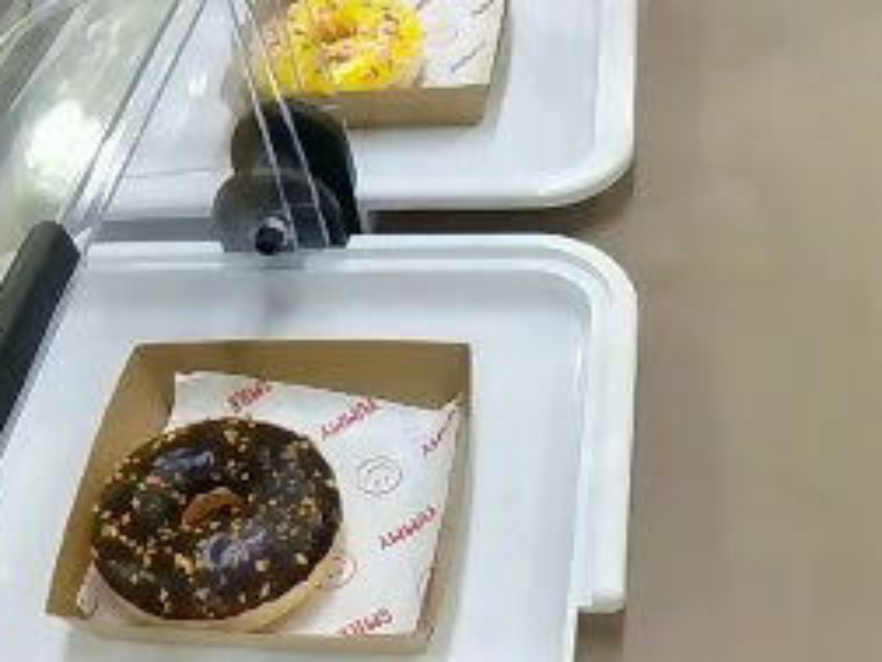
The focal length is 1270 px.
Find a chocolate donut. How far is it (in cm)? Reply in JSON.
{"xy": [218, 520], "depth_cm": 45.1}
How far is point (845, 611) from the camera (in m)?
0.43
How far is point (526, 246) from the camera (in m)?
0.54
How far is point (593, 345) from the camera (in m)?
0.50
